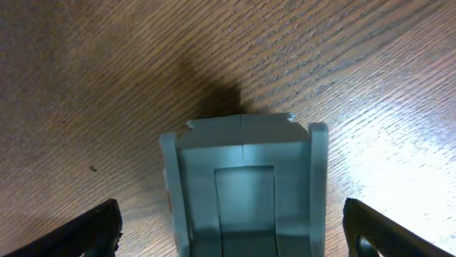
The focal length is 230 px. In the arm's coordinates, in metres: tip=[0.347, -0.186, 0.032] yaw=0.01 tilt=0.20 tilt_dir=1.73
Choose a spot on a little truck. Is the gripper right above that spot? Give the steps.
Little truck: pixel (242, 186)
Spot straight below the gripper: (225, 212)
Offset right in the image ≈ 0.006 m
Offset up in the image ≈ 0.022 m
Image right, in the arm's axes = (cos(yaw), sin(yaw)) = (cos(0.01), sin(0.01)) = (1.000, 0.010)
Image up, in the arm's axes = (-sin(yaw), cos(yaw)) = (-0.010, 1.000)
Move = offset right × image right + offset up × image up = 0.006 × (1.000, 0.010) + 0.022 × (-0.010, 1.000) = (0.006, 0.022) m
Goal = tip + move = (0.347, -0.186) + (0.006, 0.022) = (0.353, -0.164) m
Distance to move = √(0.006² + 0.022²) = 0.023 m
Lined up (within 0.02 m)? 0.023 ≥ 0.02, so no
